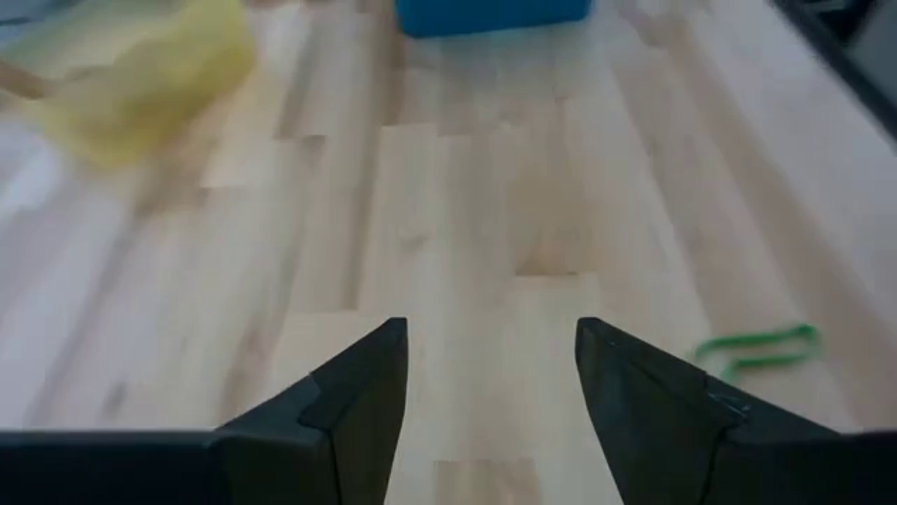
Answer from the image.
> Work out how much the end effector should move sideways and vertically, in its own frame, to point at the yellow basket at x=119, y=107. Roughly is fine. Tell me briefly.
Go 27 centimetres left and 5 centimetres up.
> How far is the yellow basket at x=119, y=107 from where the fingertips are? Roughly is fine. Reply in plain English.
Straight-line range from the fingertips to the yellow basket at x=119, y=107: 38 centimetres.
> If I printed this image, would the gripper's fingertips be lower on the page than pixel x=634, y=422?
No.
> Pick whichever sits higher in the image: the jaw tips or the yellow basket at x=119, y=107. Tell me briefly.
The yellow basket at x=119, y=107 is higher in the image.
